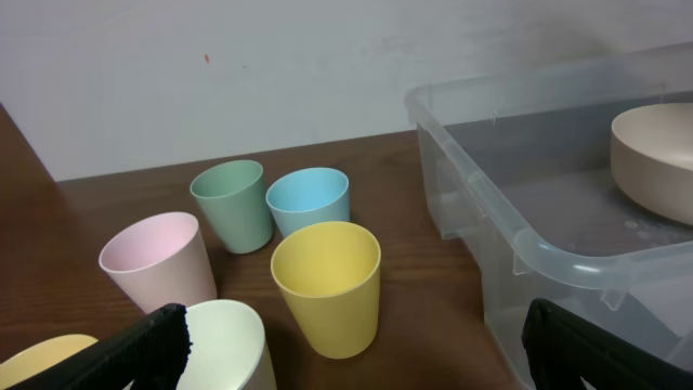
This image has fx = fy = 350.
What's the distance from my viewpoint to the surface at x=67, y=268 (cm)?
40.8 cm
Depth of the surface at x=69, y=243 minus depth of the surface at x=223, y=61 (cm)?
-7.8 cm
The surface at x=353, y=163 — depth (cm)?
53.5 cm
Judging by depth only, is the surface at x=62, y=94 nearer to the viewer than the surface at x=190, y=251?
no
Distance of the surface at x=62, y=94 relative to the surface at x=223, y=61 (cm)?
27.1 cm
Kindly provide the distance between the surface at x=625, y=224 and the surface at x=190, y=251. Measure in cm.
40.0 cm
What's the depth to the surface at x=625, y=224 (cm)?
33.6 cm
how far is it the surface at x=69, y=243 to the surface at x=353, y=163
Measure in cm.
39.5 cm
